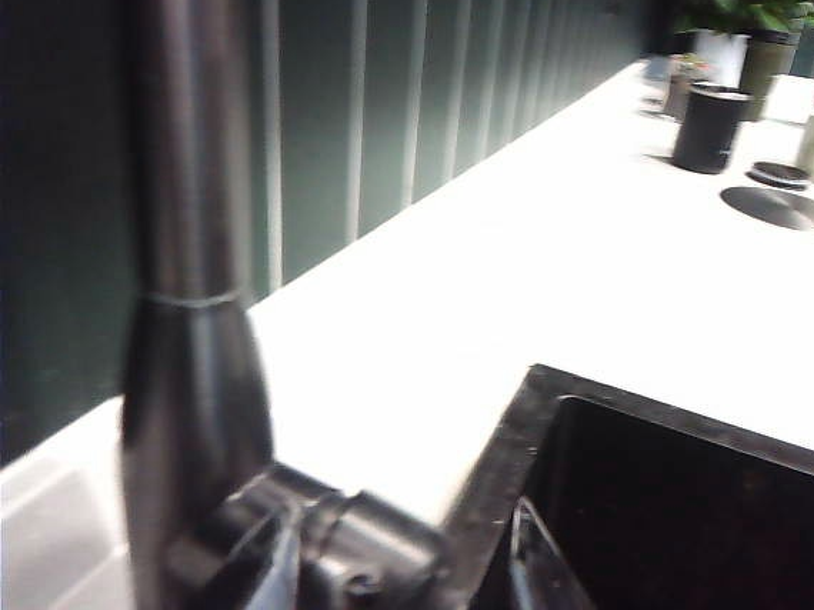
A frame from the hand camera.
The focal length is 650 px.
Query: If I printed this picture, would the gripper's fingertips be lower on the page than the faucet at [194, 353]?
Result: yes
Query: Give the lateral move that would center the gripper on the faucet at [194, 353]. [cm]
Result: 5.7 centimetres left
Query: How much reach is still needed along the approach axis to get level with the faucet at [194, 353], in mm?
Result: 61 millimetres
